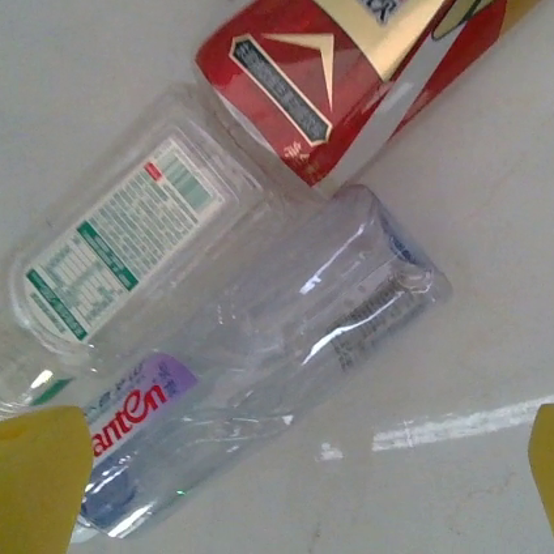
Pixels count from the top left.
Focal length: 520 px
The green-and-white label at pixel (118,247) is, relative to the gripper in this image, on the left.
From the jaws, the purple label at pixel (173,379) is off to the left as seen in the photo.
The green-and-white label at pixel (118,247), compared to the red-and-gold labelled bottle at pixel (392,32), appears on the left side in the image.
best vertical move in the frame to get away from the red-and-gold labelled bottle at pixel (392,32): down
